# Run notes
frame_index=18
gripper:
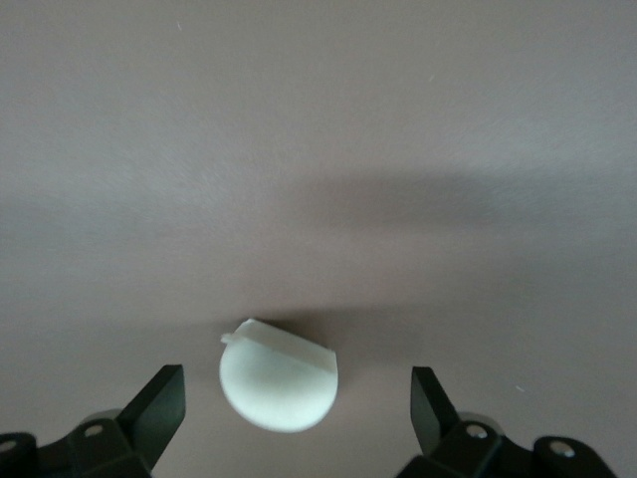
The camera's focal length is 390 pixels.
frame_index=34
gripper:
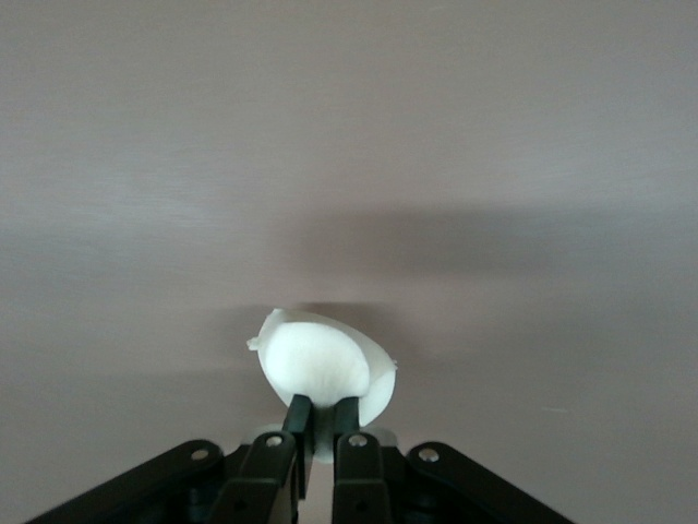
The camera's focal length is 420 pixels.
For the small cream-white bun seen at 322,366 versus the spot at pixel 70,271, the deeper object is the spot at pixel 70,271.
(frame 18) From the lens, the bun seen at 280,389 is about 0.204 m away.
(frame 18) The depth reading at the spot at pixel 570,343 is 0.231 m.
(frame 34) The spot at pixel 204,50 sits 0.172 m from the camera.
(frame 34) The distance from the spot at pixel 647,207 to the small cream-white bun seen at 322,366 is 0.162 m.
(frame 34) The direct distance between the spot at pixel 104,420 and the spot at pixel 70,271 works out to 0.068 m.
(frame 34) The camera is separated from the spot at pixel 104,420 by 0.187 m.
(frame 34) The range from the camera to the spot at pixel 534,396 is 0.197 m.
